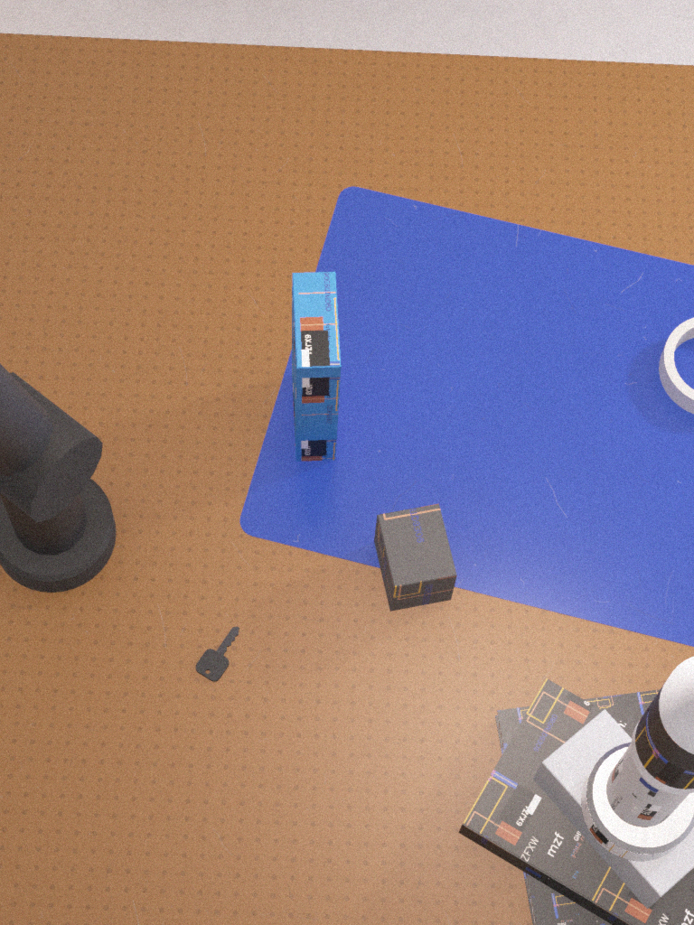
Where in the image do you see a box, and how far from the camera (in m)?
(415, 557), 1.428 m

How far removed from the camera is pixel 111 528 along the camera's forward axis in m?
1.463

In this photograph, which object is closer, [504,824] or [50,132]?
[504,824]

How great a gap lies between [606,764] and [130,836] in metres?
0.393

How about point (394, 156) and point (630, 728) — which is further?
point (394, 156)

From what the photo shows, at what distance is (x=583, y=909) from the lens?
4.453 feet

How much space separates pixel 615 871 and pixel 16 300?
745mm

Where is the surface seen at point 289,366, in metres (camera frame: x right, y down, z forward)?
(-0.053, -0.088, 1.568)

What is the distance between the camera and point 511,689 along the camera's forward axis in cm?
144.8

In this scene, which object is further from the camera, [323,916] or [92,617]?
[92,617]

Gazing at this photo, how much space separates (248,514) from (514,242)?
1.236ft

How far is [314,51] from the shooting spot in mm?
1716

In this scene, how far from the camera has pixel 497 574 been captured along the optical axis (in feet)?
4.887

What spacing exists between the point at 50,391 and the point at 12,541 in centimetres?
16.5

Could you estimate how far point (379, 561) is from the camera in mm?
1481

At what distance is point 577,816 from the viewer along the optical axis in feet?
4.354

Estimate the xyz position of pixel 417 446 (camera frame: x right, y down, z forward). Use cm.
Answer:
(6.4, -1.4, 153.8)

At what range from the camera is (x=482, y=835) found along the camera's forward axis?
134.7 cm
